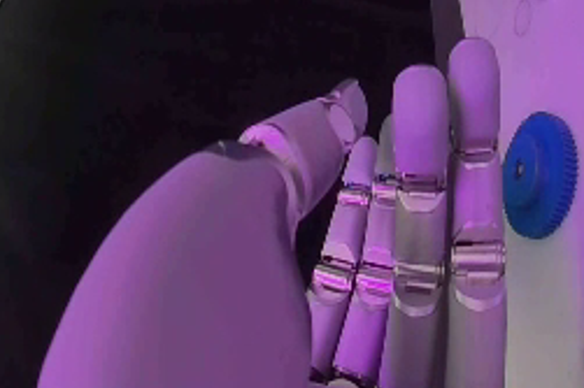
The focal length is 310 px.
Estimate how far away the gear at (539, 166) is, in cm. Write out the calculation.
Actual span ≈ 5.6 cm
Edges: (539, 112), (539, 238)
Span in the image = 238 - 112 = 126 px
Depth = focal length * actual span / span in the image = 310 * 5.6 / 126 = 13.8 cm
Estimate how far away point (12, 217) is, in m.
0.716
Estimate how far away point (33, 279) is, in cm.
67.4
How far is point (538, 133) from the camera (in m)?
0.131
